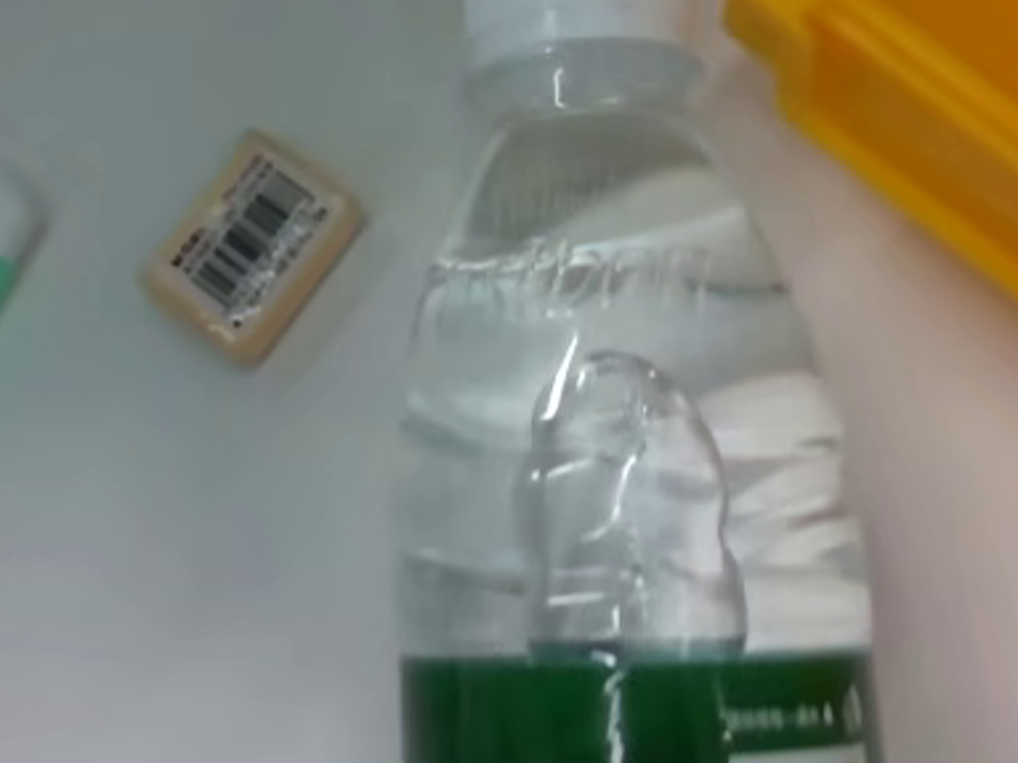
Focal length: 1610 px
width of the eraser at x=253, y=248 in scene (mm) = 31
